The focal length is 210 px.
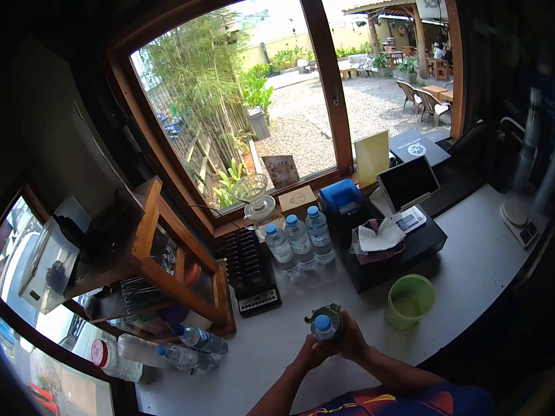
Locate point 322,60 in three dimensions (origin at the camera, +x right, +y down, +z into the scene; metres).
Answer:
(0.143, -0.503, 0.585)

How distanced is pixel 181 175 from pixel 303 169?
250.3cm

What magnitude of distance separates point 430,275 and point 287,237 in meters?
0.476

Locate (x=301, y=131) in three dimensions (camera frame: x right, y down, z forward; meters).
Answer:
(0.479, -1.566, 4.147)

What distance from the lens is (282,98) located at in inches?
263.16

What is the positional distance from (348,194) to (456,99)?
921mm

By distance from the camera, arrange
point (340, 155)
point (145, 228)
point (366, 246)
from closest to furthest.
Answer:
point (145, 228) → point (366, 246) → point (340, 155)

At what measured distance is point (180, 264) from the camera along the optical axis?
0.571 metres

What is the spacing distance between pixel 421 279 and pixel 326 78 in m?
0.701

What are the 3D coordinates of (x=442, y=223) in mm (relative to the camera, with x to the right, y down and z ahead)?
(619, 63, 631)

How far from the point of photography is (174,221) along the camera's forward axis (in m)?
0.609

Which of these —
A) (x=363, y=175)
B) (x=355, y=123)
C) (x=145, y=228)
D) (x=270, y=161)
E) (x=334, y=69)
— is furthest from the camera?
(x=355, y=123)

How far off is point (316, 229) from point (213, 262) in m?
0.427

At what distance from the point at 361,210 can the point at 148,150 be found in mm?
709

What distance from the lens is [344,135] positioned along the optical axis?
80.3 centimetres

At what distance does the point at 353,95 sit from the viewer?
15.968 feet

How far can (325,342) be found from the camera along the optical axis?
0.354 m

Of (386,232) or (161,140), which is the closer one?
(386,232)

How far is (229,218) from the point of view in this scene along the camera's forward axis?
85.2 cm

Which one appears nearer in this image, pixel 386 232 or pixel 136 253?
pixel 136 253

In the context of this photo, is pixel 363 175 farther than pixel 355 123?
No

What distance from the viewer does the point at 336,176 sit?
0.929 meters

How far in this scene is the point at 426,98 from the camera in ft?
8.685
